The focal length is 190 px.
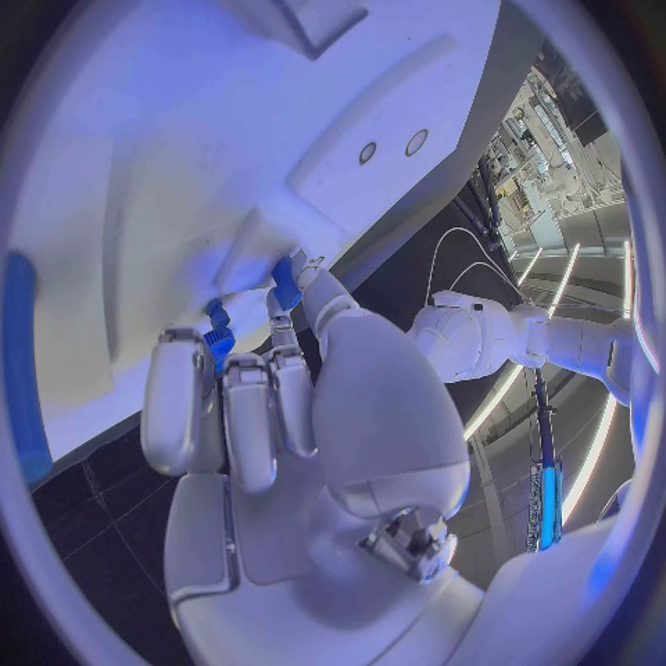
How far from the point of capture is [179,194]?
0.05 m

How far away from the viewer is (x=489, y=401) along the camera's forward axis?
1.80 metres

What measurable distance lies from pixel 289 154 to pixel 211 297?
88mm

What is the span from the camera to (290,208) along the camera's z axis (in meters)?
0.10

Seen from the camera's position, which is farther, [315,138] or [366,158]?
[366,158]

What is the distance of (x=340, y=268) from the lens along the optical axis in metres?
0.29

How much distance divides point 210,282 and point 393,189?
16.9cm

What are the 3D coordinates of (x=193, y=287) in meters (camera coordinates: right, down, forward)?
(-0.077, -0.021, 0.091)

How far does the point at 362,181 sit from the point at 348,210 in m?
0.03

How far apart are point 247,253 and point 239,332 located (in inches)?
5.09

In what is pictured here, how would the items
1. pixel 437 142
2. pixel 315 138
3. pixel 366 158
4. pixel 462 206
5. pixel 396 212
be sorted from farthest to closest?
pixel 462 206
pixel 396 212
pixel 437 142
pixel 366 158
pixel 315 138

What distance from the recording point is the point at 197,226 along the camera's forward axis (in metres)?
0.06

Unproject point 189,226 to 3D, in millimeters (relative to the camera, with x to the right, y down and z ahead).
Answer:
(-57, -35, 61)

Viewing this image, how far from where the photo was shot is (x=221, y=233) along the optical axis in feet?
0.26

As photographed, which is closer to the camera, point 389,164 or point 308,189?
point 308,189

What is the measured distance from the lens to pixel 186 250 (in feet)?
0.22

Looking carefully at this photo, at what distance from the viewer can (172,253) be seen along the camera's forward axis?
0.06 metres

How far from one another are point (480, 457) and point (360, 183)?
3.13 metres

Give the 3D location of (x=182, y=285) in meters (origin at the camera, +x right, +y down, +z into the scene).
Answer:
(-0.077, -0.020, 0.081)

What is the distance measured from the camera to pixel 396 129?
78 millimetres

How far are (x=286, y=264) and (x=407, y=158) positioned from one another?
115mm

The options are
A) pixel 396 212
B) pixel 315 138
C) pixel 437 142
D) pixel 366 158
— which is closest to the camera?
pixel 315 138

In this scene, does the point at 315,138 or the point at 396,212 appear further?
the point at 396,212
